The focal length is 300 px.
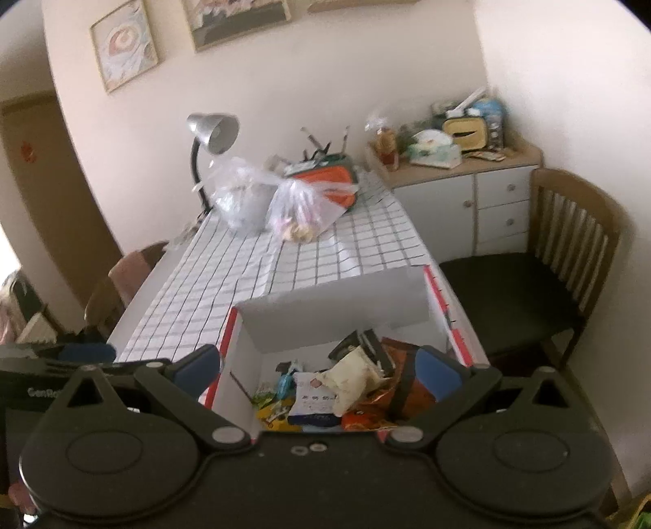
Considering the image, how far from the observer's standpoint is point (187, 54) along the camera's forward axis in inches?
33.47

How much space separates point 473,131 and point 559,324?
71.9 cm

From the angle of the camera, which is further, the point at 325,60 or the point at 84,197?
the point at 84,197

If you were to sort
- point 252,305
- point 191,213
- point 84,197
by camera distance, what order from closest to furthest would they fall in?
point 252,305 < point 191,213 < point 84,197

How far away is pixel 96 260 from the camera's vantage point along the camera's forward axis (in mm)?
2171

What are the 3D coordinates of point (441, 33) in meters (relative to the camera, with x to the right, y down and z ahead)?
(0.476, -0.962, 0.834)

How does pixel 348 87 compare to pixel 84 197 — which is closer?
pixel 348 87

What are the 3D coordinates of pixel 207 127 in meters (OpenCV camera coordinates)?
(-0.339, -0.450, 0.786)

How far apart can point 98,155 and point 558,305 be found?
190.1cm

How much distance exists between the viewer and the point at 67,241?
5.961 feet

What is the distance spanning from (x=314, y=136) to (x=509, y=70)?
829mm

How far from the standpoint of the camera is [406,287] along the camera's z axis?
407mm

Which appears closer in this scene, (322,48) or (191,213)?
(322,48)

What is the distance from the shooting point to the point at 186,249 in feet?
2.994

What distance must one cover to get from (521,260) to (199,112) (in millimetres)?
1354

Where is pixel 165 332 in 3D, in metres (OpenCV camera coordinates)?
(-0.336, 0.120, 0.589)

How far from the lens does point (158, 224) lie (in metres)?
1.244

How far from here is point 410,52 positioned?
893 millimetres

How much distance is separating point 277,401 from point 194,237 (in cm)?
76.3

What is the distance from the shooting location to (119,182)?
1116mm

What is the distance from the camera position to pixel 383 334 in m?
0.431

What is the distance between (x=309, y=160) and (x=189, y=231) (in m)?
0.526

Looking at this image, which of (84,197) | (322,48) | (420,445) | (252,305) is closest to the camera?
(420,445)
